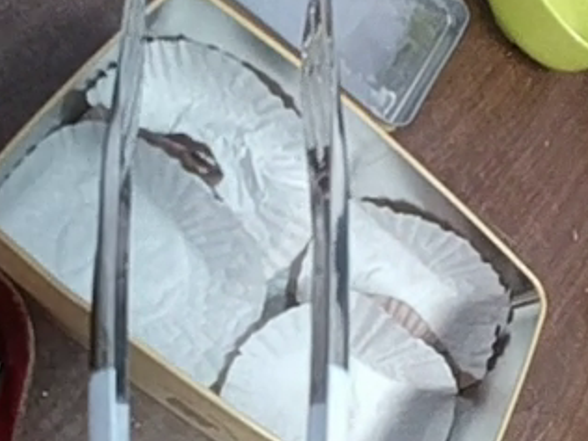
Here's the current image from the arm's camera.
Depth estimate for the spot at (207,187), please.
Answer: About 20.1 centimeters
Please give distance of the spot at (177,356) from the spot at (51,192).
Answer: About 7.3 centimeters
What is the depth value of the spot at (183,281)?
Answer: About 22.0 centimeters
